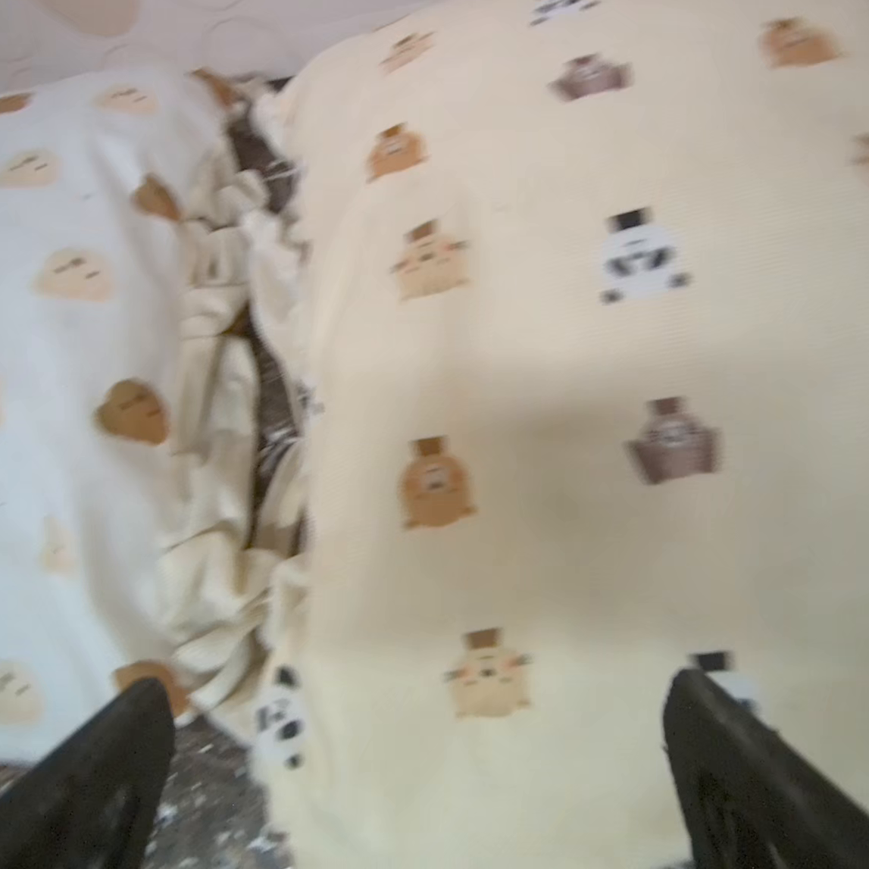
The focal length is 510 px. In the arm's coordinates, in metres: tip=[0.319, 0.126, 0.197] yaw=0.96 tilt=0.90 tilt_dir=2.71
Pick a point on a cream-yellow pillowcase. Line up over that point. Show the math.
Cream-yellow pillowcase: pixel (675, 313)
Where the gripper would land: (475, 679)
Error right in the image: about 0.079 m
Error up in the image: about 0.112 m
Image right, in the arm's axes = (cos(yaw), sin(yaw)) = (cos(0.96), sin(0.96)) = (0.574, 0.819)
Image up, in the arm's axes = (-sin(yaw), cos(yaw)) = (-0.819, 0.574)
Move = error right * image right + error up * image up = 0.079 * (0.574, 0.819) + 0.112 * (-0.819, 0.574) = (-0.046, 0.129) m
Target = tip + move = (0.319, 0.126) + (-0.046, 0.129) = (0.273, 0.255) m
Length of the move = sqrt((-0.046)^2 + 0.129^2) = 0.137 m
Lined up already (within 0.02 m)? 0.137 >= 0.02, so no
